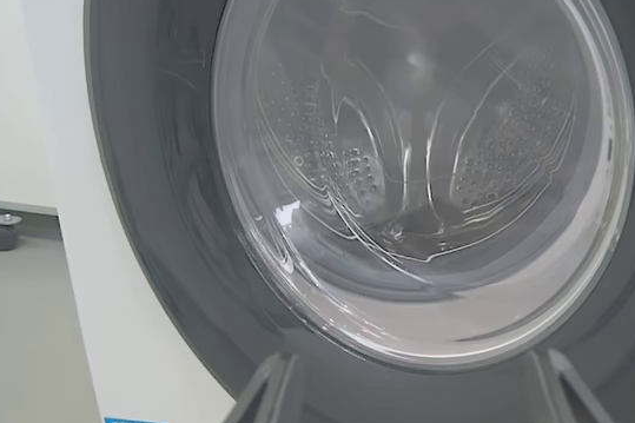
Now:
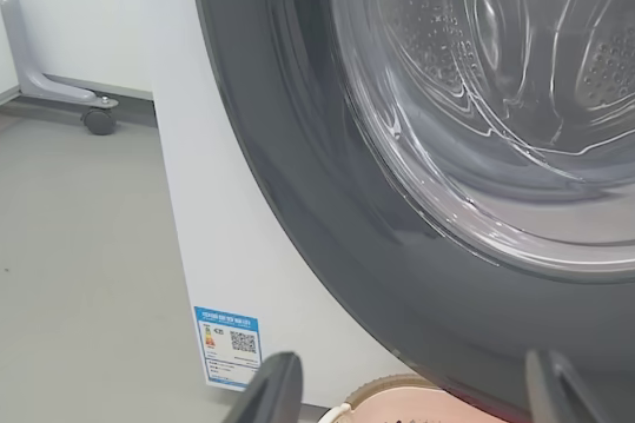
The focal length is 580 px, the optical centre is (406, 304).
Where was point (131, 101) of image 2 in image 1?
[35, 217]
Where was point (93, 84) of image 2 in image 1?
out of view
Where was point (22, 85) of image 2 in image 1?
out of view
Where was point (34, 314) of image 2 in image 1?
out of view
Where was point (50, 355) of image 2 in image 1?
out of view
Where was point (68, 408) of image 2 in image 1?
out of view
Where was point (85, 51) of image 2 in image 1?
out of view
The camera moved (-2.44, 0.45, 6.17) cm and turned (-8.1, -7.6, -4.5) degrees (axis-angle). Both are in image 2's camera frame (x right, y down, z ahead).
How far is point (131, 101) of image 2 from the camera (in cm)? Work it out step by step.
Match in image 1: (35, 217)
Lens distortion: too large to triangulate
Estimated depth ~ 105.6 cm
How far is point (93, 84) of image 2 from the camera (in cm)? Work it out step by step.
Match in image 1: out of view, so can't triangulate
Estimated depth ~ 105.7 cm
